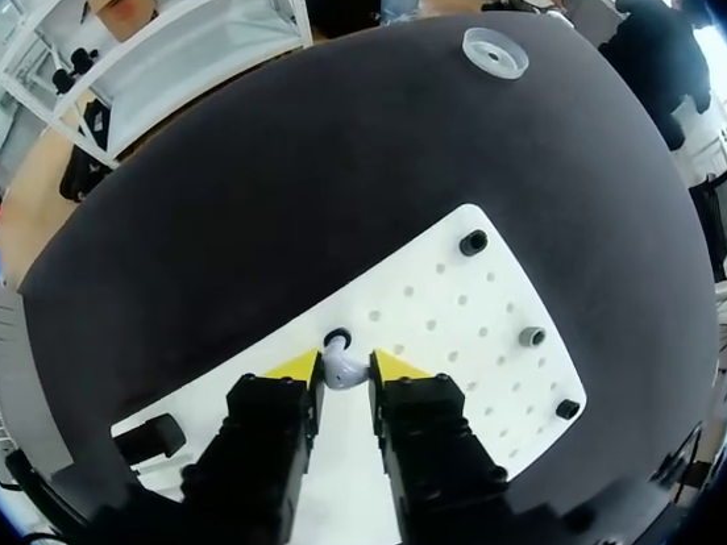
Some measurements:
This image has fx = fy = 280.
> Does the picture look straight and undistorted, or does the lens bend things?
The wide-angle lens visibly bends the scene, curving the edges of the table.
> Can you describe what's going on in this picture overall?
A gripper with two dark fingers and yellow parts is holding a small pale object over a white board with rows of holes. The board lies on a dark tabletop and has a few short dark and grey cylindrical pieces on it, with a clear round dish further back. White shelving and some clutter are visible around the edges of the table.
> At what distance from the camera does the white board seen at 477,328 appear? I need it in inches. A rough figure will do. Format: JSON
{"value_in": 5}
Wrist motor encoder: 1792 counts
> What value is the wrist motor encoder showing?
The wrist motor encoder reads 1792 counts.
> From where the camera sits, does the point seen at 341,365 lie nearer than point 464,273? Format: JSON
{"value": true}
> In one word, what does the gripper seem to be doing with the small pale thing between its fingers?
Holding
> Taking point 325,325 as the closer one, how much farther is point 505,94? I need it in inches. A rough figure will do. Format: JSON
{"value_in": 1}
